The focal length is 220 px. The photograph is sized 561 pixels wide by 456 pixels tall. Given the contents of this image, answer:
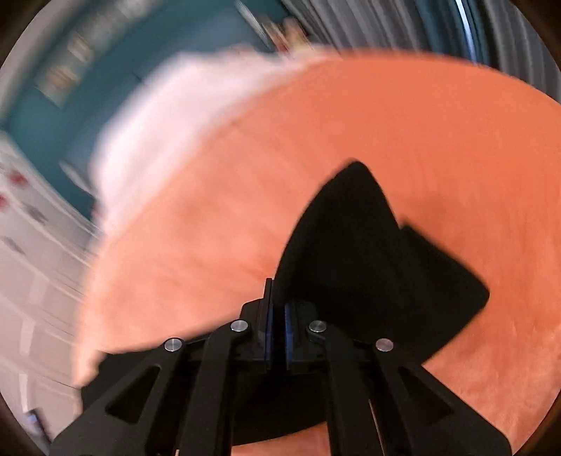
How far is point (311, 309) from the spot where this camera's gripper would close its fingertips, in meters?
0.043

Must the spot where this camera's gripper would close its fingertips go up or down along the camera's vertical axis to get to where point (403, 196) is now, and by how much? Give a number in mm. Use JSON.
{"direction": "up", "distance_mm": 71}

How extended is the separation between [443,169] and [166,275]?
47.1 centimetres

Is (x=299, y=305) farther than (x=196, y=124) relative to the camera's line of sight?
No

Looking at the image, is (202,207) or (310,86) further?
(310,86)

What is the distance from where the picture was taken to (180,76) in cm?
70.3

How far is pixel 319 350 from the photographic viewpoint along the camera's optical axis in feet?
0.217

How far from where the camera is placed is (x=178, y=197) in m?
0.527

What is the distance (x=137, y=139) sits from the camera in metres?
0.749

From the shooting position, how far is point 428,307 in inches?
5.31

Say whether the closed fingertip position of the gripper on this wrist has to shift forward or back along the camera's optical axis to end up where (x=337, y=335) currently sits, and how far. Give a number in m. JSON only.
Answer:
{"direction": "back", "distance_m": 0.060}

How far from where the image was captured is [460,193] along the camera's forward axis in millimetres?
174

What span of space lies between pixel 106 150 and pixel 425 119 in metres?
1.306

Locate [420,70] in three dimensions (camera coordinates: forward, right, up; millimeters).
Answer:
(332, 338, 382)

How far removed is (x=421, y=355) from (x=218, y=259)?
0.281 metres

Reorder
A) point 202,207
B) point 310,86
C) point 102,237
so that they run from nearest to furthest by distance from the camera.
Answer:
point 202,207 < point 310,86 < point 102,237

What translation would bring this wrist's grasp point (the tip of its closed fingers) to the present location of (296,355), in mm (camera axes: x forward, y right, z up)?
(-65, 4, -7)

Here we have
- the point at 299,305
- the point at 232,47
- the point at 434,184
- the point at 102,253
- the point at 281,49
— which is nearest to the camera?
the point at 299,305

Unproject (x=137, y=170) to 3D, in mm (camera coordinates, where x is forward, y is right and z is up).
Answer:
(804, -657, 263)

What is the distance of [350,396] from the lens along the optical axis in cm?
4.2

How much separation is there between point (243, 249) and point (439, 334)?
0.829 ft

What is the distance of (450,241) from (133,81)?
6.265 feet

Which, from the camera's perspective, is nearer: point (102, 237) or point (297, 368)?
point (297, 368)

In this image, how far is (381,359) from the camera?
2.18 inches

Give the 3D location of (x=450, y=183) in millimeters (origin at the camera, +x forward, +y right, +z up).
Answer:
(186, 194, 50)

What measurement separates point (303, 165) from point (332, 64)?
561mm

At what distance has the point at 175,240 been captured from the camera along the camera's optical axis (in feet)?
1.341
